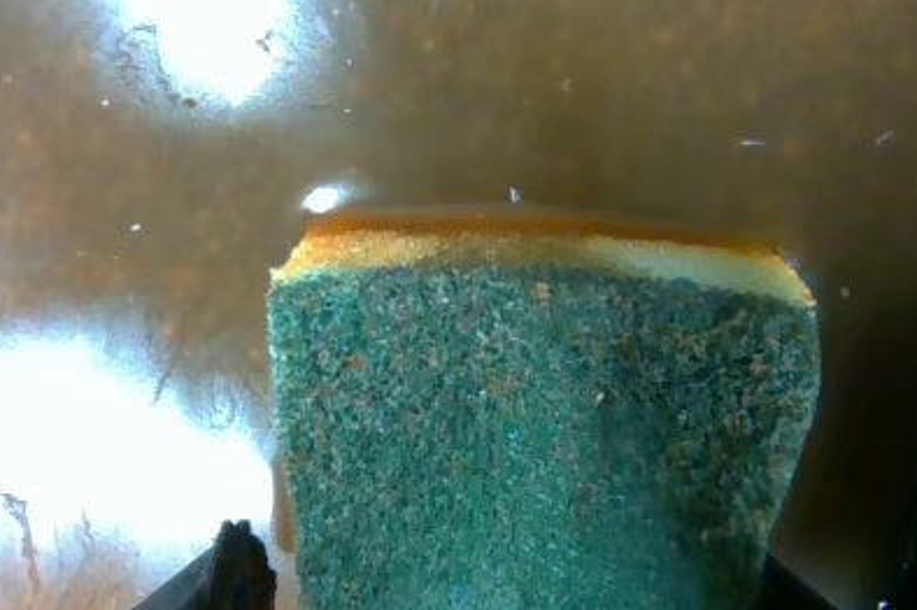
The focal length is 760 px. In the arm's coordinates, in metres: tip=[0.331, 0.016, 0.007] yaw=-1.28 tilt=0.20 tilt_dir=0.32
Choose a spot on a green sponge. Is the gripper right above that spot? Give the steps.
Green sponge: at (543, 478)
Where the gripper would land: (477, 574)
Offset right in the image ≈ 0.007 m
Offset up in the image ≈ 0.020 m
Image right, in the arm's axes = (cos(yaw), sin(yaw)) = (cos(-1.28), sin(-1.28)) = (0.287, -0.958)
Image up, in the arm's axes = (-sin(yaw), cos(yaw)) = (0.958, 0.287)
Move = offset right × image right + offset up × image up = 0.007 × (0.287, -0.958) + 0.020 × (0.958, 0.287) = (0.021, -0.001) m
Goal = tip + move = (0.331, 0.016) + (0.021, -0.001) = (0.352, 0.015) m
Distance to move = √(0.021² + (-0.001)²) = 0.021 m
Lined up (within 0.02 m)? 0.021 ≥ 0.02, so no
